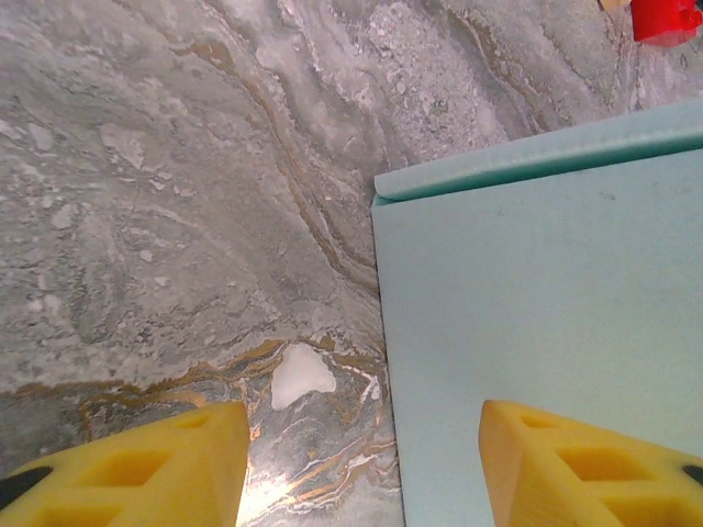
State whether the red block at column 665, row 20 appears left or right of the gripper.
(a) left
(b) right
(b)
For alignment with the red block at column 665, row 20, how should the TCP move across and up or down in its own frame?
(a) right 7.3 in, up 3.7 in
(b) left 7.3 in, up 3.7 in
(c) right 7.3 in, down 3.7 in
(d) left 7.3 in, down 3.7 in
(a)
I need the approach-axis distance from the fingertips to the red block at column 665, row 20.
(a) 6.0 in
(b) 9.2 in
(b)
